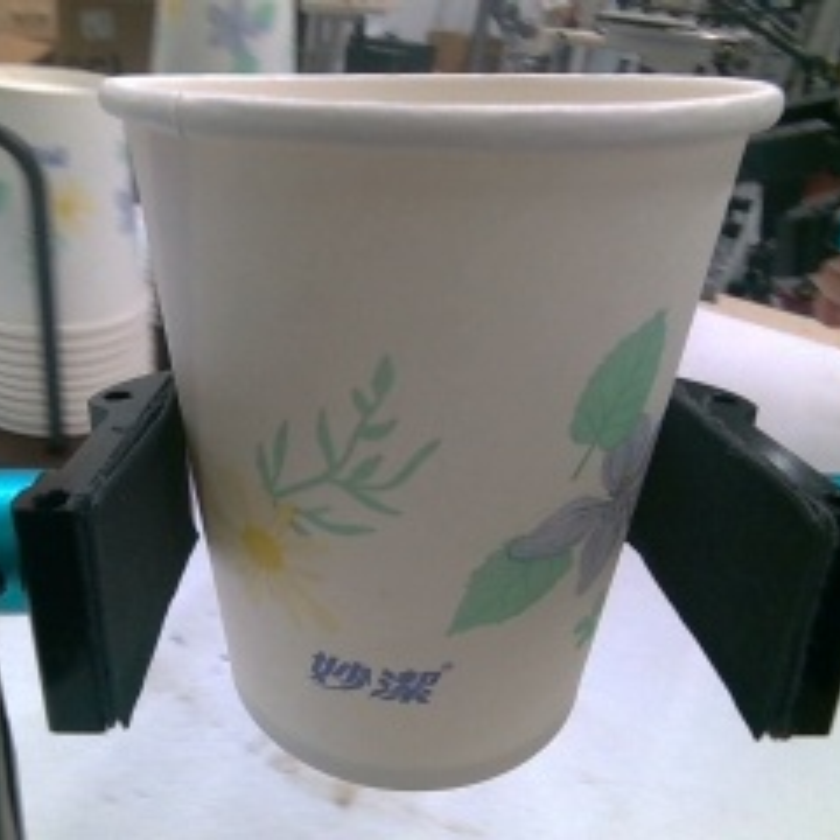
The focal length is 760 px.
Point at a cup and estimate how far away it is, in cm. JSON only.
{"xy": [432, 236], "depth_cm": 6.0}
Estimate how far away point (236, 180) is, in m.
0.06
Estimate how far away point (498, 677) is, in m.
0.09
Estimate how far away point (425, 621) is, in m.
0.08
